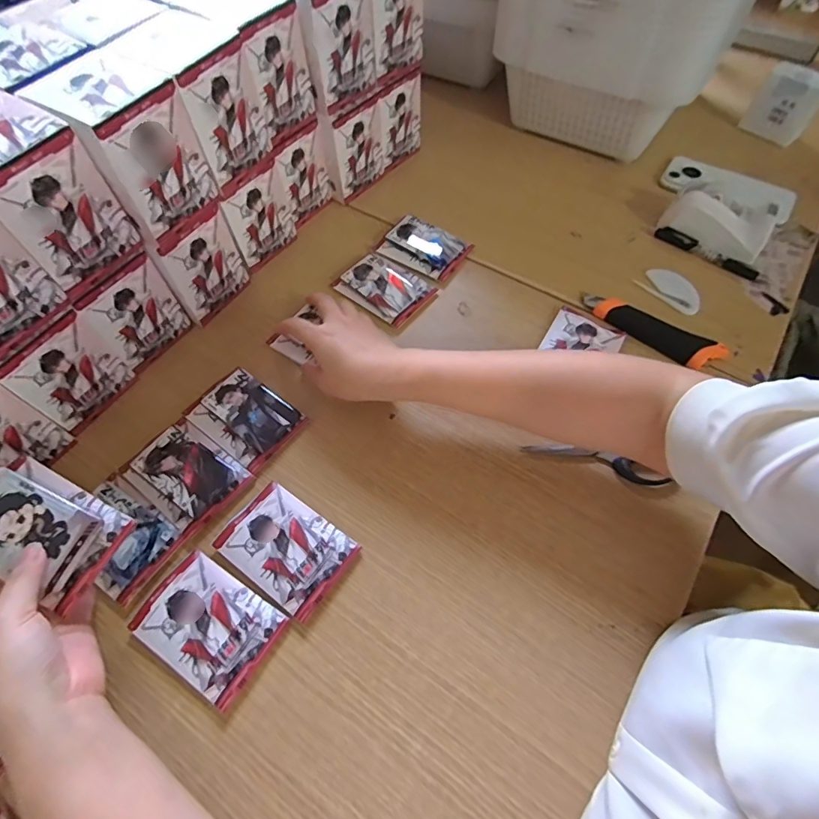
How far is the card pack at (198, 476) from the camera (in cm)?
42.5
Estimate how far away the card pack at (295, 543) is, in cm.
39.6
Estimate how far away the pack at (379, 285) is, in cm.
53.4
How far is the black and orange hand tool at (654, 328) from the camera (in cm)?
50.0
